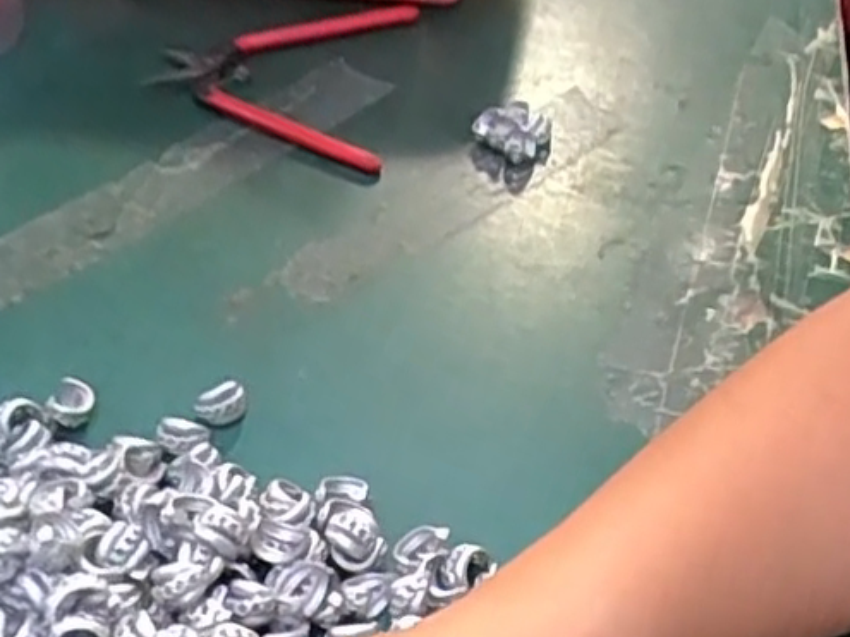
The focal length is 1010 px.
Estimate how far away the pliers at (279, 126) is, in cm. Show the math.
Edges: (146, 84), (419, 10)
Actual size across the line of sight ≈ 14.4 cm
Apparent size = √((419 − 146)² + (84 − 10)²) = 283 px
Distance from the camera = focal length × actual size ÷ apparent size = 1010 × 14.4 ÷ 283 = 51.4 cm
